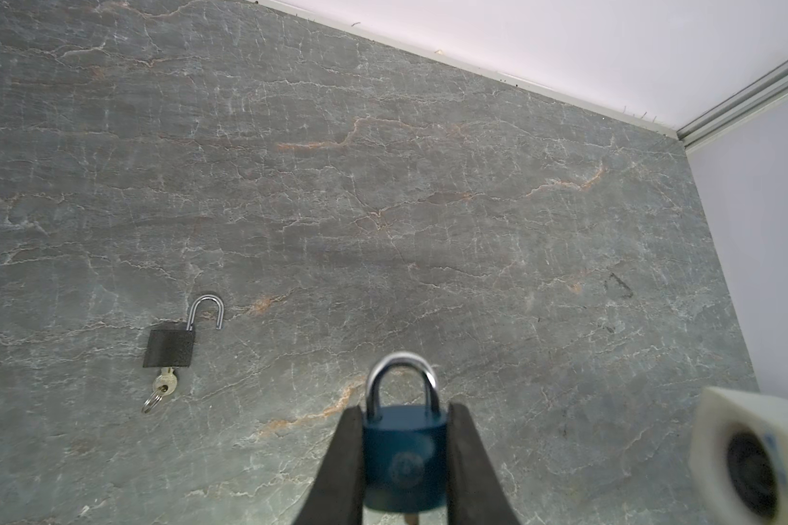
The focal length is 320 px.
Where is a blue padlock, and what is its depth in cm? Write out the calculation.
Location: (403, 430)
Edges: (363, 433), (445, 432)
Span in pixels = √((445 − 363)² + (433 − 432)²) = 82 px
Real span ≈ 2.1 cm
Distance from the camera = focal length × real span ÷ span in pixels = 320 × 2.1 ÷ 82 = 8.2 cm
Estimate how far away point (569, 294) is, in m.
0.418
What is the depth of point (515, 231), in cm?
42.6
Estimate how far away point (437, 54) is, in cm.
48.9
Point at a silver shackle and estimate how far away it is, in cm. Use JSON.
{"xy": [399, 358], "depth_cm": 9.1}
